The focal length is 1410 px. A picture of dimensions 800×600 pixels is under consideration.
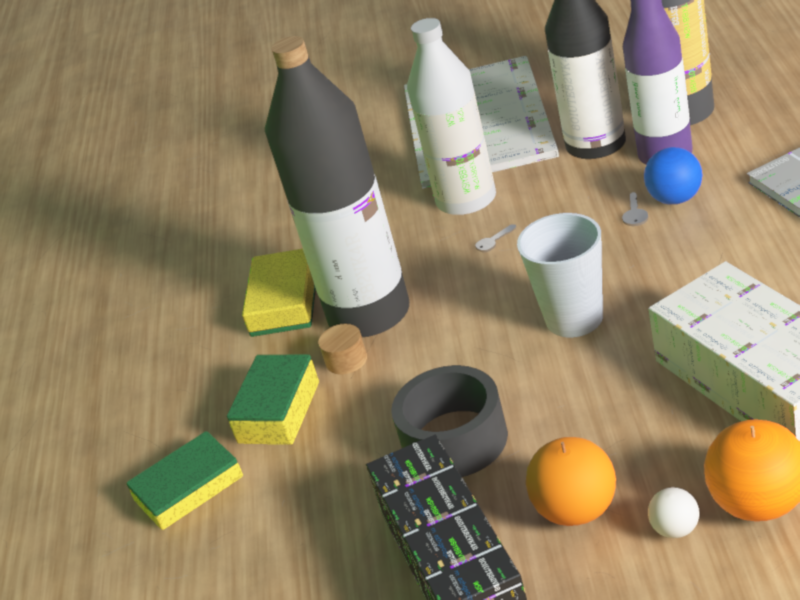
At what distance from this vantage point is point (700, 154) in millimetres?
1543

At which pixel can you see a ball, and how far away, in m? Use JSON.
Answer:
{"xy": [673, 175], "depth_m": 1.441}

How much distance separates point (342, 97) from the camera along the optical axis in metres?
1.302

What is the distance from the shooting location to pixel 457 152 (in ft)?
4.940

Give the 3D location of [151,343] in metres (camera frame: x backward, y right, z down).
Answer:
(-1.495, -0.263, 0.046)

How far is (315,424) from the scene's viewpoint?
52.56 inches

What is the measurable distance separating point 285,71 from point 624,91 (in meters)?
0.553

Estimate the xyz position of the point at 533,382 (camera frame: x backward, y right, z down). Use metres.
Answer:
(-1.313, 0.124, 0.077)

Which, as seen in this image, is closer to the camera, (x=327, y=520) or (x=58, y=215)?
(x=327, y=520)

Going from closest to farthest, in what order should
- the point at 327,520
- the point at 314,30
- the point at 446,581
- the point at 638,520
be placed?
the point at 446,581 → the point at 638,520 → the point at 327,520 → the point at 314,30

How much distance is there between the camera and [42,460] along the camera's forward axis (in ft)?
4.538

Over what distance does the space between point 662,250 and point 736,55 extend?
38.3cm

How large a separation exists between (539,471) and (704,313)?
0.730ft

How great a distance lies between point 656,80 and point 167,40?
87.2 cm

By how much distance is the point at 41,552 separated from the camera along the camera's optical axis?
1281mm

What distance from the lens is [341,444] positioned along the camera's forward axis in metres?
1.305

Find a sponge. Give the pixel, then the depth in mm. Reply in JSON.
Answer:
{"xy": [279, 294], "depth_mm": 1459}

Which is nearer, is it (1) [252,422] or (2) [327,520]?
(2) [327,520]

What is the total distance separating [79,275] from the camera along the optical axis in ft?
5.349
